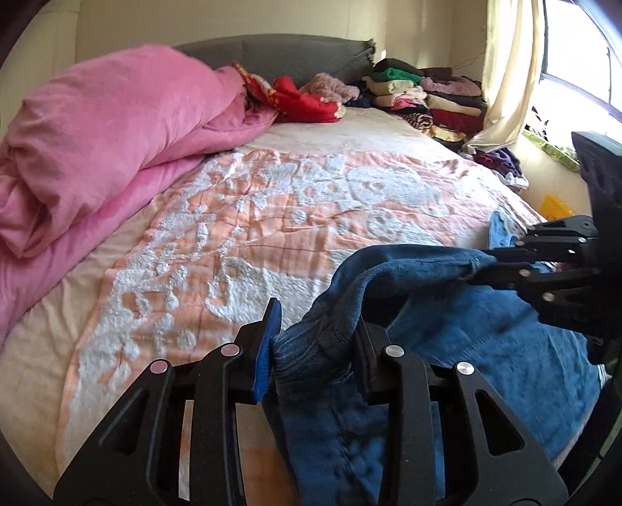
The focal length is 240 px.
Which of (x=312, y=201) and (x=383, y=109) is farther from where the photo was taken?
(x=383, y=109)

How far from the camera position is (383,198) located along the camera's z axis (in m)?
0.388

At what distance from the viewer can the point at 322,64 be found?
1.463m

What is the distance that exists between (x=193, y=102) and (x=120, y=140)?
165 mm

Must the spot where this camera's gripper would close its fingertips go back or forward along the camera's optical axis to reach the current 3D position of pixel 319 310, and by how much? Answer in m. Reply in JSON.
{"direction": "back", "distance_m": 0.022}

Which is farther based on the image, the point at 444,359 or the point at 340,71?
the point at 340,71

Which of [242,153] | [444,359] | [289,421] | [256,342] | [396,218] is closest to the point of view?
[256,342]

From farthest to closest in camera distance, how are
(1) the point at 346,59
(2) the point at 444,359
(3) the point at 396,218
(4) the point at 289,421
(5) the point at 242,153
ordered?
(1) the point at 346,59 > (5) the point at 242,153 > (3) the point at 396,218 > (2) the point at 444,359 > (4) the point at 289,421

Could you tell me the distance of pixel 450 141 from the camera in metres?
1.408

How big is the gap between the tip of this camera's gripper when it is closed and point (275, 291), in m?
0.105

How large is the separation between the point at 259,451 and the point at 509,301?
0.924ft

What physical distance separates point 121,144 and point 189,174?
0.255 m

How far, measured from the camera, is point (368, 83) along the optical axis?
1526mm

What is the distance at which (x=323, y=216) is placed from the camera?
0.326 metres

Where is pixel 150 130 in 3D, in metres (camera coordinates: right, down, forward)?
(-0.212, -0.157, 0.238)

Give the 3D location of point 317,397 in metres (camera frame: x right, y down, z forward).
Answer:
(0.005, 0.099, 0.137)

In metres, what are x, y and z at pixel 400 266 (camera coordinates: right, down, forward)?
(0.045, 0.009, 0.114)

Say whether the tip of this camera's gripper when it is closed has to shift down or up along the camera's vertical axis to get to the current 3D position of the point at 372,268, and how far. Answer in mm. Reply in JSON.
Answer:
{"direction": "up", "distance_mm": 25}

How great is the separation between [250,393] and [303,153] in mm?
585

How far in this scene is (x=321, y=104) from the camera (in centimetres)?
84.2

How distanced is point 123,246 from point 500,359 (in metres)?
0.491

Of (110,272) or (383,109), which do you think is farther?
(383,109)

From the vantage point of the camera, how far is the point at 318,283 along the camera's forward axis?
0.241 m

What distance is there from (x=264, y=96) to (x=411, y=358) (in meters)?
1.053

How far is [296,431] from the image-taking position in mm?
119

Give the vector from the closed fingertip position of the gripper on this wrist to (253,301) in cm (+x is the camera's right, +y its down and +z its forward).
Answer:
(-5.3, 1.5, 9.0)

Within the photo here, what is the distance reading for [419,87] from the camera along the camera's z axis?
1312 millimetres
